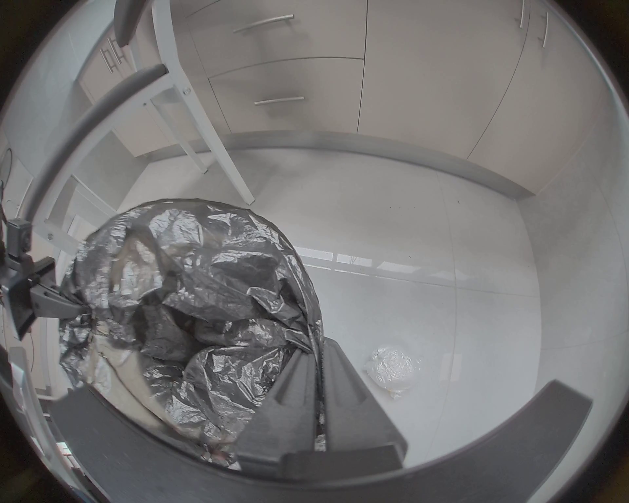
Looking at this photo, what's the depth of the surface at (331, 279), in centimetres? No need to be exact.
Around 40 centimetres.
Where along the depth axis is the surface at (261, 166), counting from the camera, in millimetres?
Around 568 millimetres.
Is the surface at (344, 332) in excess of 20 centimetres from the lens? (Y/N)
Y.
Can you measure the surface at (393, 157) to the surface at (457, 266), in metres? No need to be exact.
Around 0.43 metres.
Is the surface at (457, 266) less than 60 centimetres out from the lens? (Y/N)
Y.
